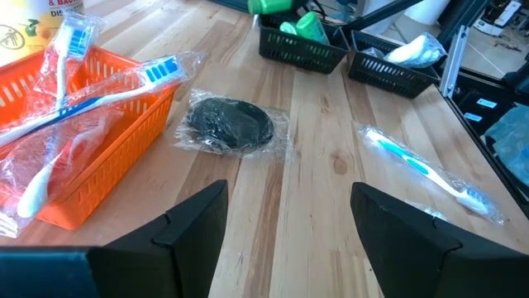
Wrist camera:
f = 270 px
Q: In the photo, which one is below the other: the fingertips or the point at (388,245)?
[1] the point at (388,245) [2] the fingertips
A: [1] the point at (388,245)
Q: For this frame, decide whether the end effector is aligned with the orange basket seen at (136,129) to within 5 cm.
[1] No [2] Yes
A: [1] No
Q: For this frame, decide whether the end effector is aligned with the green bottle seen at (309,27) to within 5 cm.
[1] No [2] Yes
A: [1] No
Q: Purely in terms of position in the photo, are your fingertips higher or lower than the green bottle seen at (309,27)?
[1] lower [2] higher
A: [1] lower
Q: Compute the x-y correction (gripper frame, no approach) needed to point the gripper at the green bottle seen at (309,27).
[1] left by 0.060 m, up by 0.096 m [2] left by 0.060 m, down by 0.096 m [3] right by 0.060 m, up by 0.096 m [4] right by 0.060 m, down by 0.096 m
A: [3] right by 0.060 m, up by 0.096 m
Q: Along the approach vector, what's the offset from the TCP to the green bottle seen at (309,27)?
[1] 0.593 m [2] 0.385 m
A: [2] 0.385 m
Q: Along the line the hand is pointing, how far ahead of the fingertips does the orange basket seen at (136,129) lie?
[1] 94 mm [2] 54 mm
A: [1] 94 mm
